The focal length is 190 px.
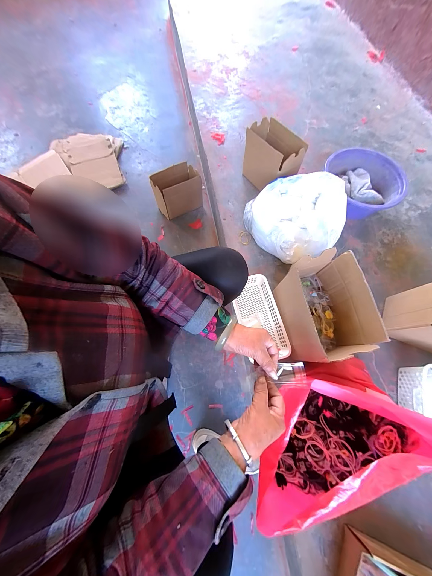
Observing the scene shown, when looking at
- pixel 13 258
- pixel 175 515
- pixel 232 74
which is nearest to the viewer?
pixel 13 258

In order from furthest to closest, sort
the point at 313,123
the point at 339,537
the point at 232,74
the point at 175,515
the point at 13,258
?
1. the point at 232,74
2. the point at 313,123
3. the point at 339,537
4. the point at 175,515
5. the point at 13,258

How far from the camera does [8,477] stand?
0.123m

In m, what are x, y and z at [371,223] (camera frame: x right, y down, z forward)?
(0.614, -0.254, 0.765)

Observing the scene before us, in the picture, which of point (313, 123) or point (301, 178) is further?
point (313, 123)

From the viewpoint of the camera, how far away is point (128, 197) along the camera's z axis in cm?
107.7

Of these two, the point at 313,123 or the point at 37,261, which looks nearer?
the point at 37,261

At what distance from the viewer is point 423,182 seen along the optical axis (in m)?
0.850

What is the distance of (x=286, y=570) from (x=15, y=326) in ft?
3.294

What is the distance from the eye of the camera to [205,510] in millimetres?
233

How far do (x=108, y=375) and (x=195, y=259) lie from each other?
270 mm

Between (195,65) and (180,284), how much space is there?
5.197 feet

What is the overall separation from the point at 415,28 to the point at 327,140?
2.660 ft

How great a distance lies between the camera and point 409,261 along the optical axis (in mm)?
720

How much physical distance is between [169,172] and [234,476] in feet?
3.354

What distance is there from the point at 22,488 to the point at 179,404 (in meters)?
0.638

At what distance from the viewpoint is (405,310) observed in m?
0.564

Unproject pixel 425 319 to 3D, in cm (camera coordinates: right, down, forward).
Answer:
(53.8, 8.1, 49.8)

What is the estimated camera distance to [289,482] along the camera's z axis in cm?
44.6

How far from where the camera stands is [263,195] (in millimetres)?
663

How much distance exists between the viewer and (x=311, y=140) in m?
0.917

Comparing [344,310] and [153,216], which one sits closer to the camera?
[344,310]

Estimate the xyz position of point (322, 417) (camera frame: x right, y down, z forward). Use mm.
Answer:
(256, 310, 466)
